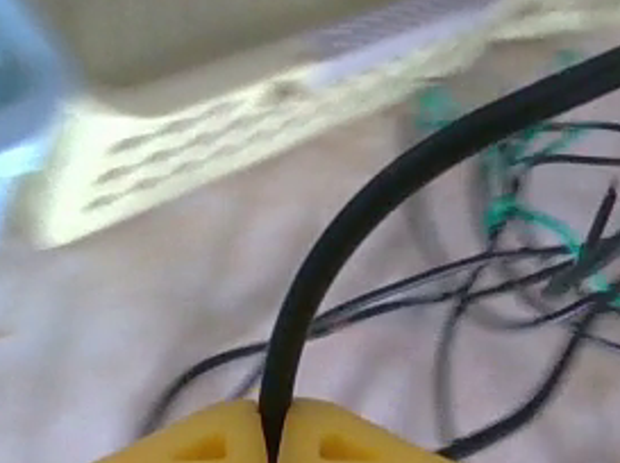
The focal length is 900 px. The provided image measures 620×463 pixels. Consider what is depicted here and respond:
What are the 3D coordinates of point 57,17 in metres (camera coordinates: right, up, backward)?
(-0.088, 0.074, -0.300)

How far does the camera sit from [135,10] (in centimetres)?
31.5

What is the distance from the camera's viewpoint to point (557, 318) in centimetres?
32.0

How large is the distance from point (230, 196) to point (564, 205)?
0.14 m

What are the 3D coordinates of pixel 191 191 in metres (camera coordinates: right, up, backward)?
(-0.039, 0.013, -0.290)

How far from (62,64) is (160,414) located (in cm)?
10.6

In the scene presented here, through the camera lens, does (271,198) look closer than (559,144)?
Yes

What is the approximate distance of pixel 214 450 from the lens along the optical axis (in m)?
0.08

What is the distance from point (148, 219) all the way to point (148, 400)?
5.8 cm

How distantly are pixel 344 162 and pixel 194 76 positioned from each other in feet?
0.41

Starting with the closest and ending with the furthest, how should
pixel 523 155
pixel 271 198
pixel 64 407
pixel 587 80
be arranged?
1. pixel 587 80
2. pixel 64 407
3. pixel 271 198
4. pixel 523 155

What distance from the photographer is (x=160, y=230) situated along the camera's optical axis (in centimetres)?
27.8

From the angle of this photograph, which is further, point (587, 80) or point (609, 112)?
point (609, 112)

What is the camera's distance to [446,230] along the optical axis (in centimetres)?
32.3

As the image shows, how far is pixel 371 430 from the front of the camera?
0.09 metres

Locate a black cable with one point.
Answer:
[462,132]

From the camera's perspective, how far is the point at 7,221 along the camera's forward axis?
10.24 inches

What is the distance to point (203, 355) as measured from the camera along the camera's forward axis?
26.3 cm
